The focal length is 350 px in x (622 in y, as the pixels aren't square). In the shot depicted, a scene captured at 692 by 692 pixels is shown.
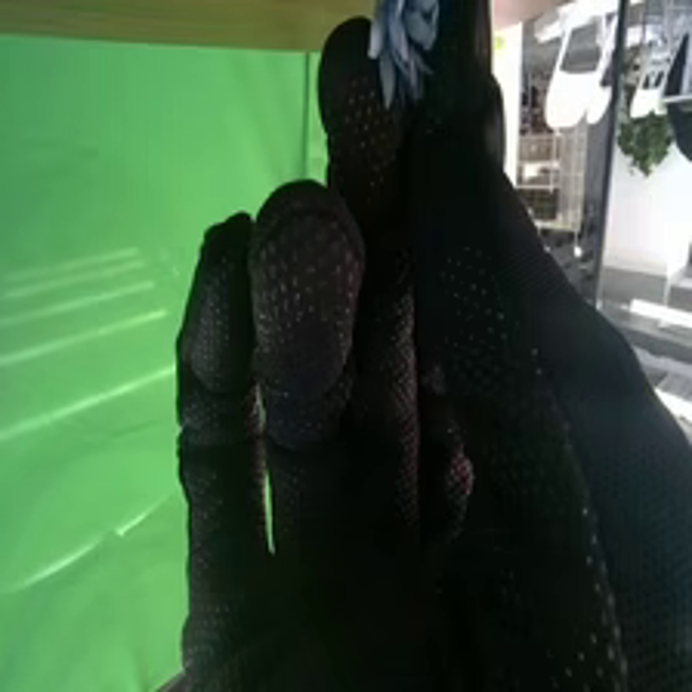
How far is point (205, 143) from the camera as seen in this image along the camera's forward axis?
1007 mm

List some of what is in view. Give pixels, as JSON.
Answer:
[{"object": "blue-grey flower", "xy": [403, 44]}]
